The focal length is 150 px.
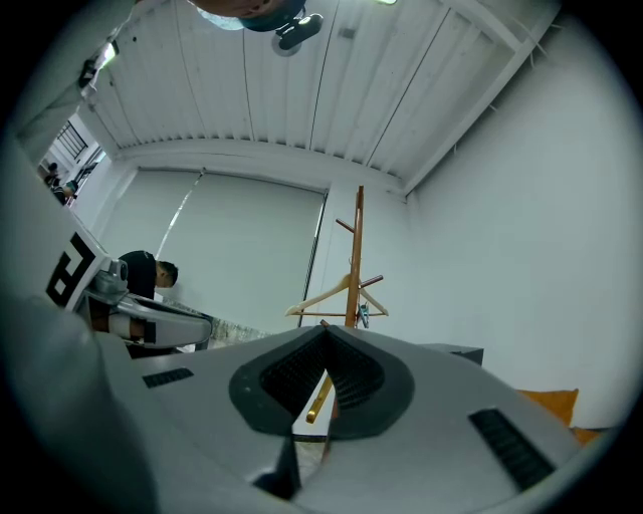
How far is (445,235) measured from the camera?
3.849ft

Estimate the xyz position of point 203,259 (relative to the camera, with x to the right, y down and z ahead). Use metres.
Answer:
(-1.247, 0.061, 1.310)

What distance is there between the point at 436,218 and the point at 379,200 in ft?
2.26

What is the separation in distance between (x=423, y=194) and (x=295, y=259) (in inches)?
65.20

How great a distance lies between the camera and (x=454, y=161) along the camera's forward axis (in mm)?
1101

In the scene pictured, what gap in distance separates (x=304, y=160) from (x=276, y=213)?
0.70m

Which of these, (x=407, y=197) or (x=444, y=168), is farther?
(x=407, y=197)

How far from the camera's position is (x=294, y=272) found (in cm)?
147.1

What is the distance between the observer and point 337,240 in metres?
1.44

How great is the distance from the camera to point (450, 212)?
1.14 meters

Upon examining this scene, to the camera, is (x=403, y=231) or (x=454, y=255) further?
(x=403, y=231)

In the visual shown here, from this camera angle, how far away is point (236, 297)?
1.27m

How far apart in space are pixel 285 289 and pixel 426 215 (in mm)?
1675

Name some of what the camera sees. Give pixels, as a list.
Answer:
- hanger (327, 296)

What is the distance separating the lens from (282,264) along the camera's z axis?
57.89 inches

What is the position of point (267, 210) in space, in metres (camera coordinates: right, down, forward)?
(-0.655, -0.489, 1.626)

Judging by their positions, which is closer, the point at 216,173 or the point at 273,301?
the point at 273,301

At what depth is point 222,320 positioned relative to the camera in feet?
3.89
